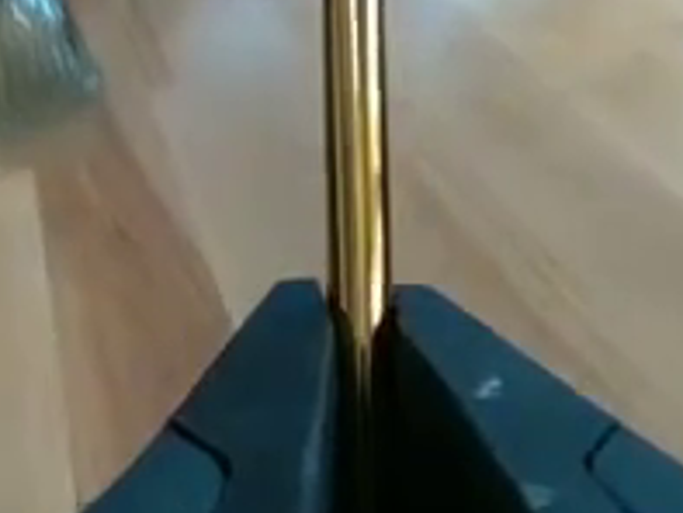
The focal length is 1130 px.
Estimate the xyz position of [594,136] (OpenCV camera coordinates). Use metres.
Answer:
(0.079, -0.038, 0.359)

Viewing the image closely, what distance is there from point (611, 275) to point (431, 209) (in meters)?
0.057

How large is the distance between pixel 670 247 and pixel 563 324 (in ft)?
0.150

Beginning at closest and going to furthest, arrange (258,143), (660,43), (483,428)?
(483,428) → (258,143) → (660,43)

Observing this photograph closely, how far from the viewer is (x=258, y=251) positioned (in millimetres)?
313

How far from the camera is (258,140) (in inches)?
14.50

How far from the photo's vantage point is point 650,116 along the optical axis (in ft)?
1.208

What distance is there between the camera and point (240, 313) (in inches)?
11.43

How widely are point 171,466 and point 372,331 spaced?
0.030 meters

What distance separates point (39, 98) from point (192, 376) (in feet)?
0.524

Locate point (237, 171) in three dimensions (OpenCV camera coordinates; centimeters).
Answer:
(-3.3, -2.7, 35.1)

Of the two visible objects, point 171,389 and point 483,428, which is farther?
point 171,389

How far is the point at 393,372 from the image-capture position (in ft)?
0.302

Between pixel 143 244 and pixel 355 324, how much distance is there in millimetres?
231

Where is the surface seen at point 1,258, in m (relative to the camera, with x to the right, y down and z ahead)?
(-0.097, 0.000, 0.315)

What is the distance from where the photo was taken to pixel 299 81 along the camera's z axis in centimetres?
40.6

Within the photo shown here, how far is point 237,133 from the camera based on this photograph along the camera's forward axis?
1.227 feet

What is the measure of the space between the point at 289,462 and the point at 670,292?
0.772ft

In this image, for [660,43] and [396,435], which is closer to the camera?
[396,435]

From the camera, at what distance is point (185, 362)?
10.78 inches

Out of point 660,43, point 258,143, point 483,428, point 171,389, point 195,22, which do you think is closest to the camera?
point 483,428

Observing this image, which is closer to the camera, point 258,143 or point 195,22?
point 258,143

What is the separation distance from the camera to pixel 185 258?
1.021 feet
